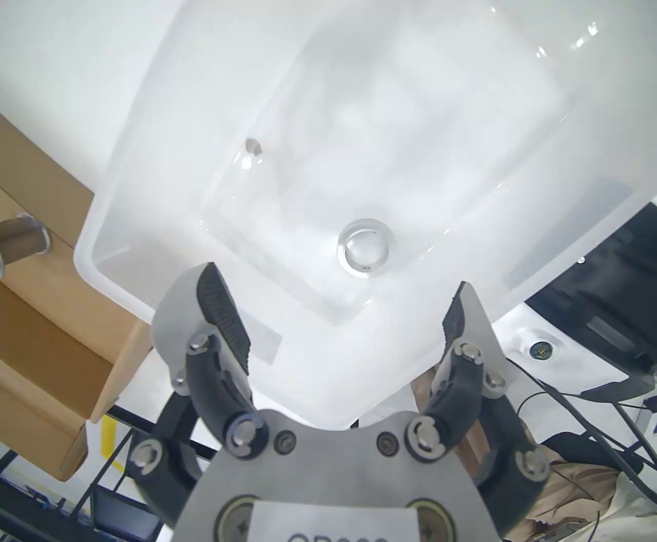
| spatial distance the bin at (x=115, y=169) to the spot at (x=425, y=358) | 18.9 centimeters |
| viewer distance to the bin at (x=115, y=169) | 10.7 centimeters |
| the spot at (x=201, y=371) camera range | 7.6 centimeters |
